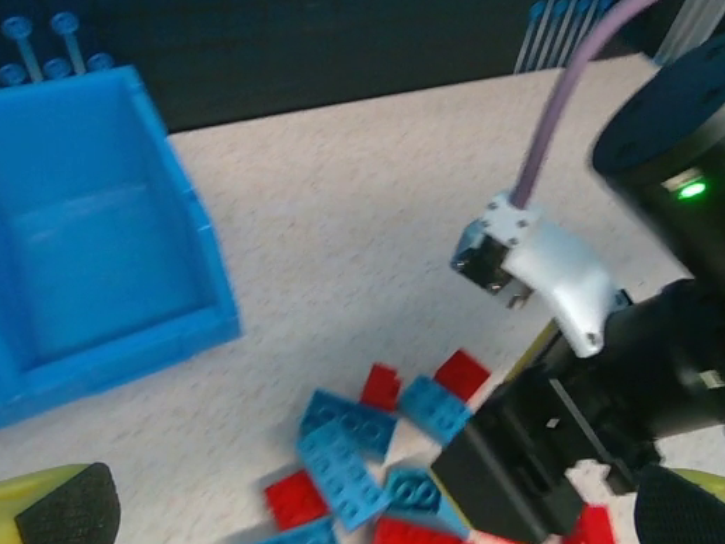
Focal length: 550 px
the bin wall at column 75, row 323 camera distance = 0.427m
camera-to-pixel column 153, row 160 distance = 0.447m
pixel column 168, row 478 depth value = 0.363m
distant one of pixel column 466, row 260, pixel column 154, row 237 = pixel column 154, row 237
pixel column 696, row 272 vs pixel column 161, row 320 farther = pixel column 161, row 320
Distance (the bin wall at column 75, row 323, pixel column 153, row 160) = 0.144m
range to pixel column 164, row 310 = 0.443m
